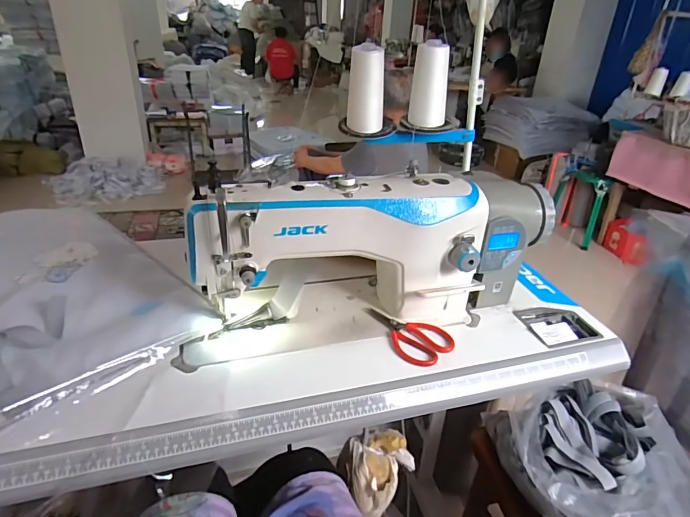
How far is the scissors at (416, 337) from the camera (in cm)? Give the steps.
Opposite edges: (369, 314), (453, 339)
True span across the line of sight ≈ 14.4 cm
Apparent span = √((453 − 369)² + (339 − 314)²) = 88 px
Focal length ≈ 430 px
Depth = focal length × true span / apparent span = 430 × 14.4 / 88 = 70.4 cm
